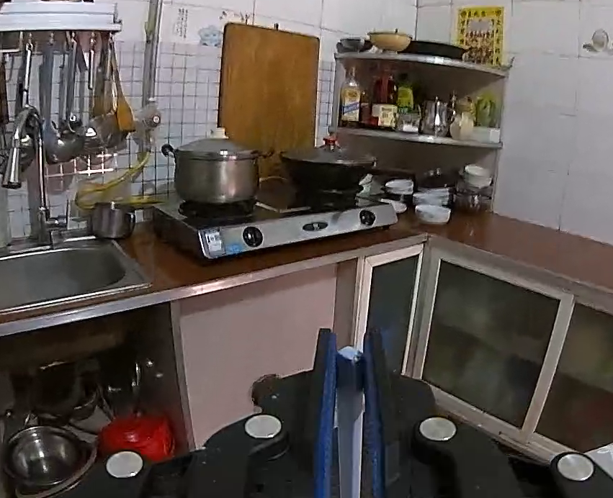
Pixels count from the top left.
How far does pixel column 423, row 103 lie from the point of view of this shot in m?
1.79
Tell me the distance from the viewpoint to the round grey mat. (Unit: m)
Not in the image.
Give a pixel on the gas stove, and its distance along the optical axis in m.
column 276, row 221, 1.18 m
At which pixel can you see the sink, and how far away, in m?
column 39, row 275, 0.95 m
Estimate how far from the lens pixel column 202, row 306 is. (Unit: m)
1.05
